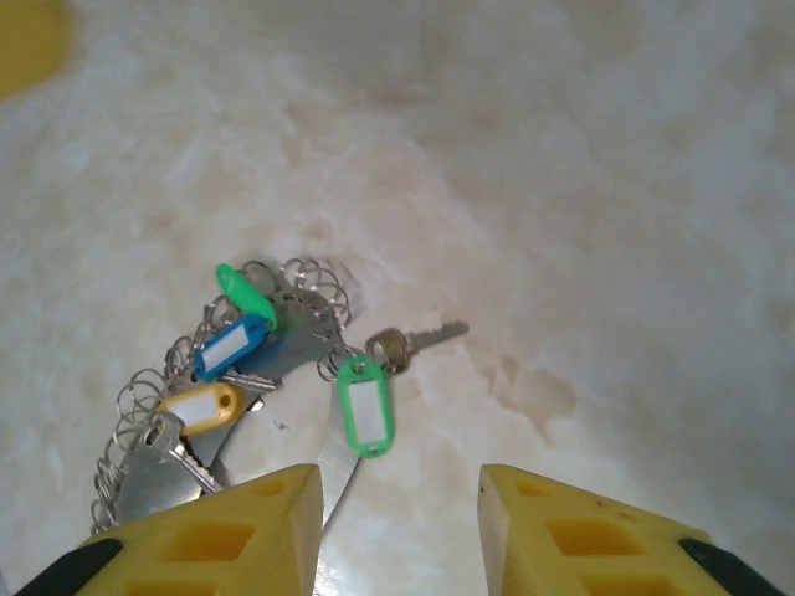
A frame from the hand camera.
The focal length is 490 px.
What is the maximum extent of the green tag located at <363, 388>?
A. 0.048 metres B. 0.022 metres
A
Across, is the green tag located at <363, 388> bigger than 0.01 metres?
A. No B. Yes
B
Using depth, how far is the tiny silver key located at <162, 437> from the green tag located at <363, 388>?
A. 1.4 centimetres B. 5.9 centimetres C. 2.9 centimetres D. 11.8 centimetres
D
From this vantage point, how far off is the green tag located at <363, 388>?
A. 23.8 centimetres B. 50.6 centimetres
A
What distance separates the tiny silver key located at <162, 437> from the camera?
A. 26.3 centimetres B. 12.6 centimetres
A
